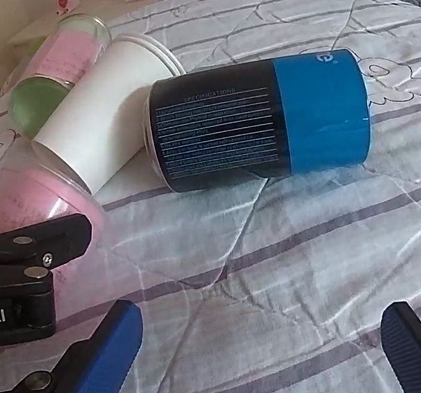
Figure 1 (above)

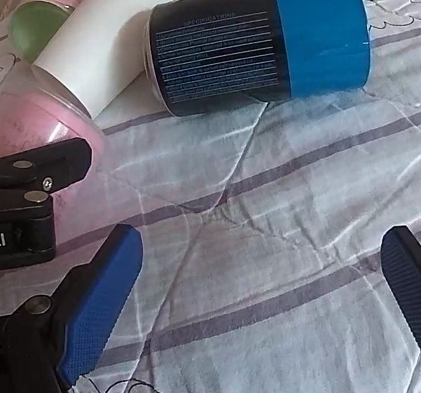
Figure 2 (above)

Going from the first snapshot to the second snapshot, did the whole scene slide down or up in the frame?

up

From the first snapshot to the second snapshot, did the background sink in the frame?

no

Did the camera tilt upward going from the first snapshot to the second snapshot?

no

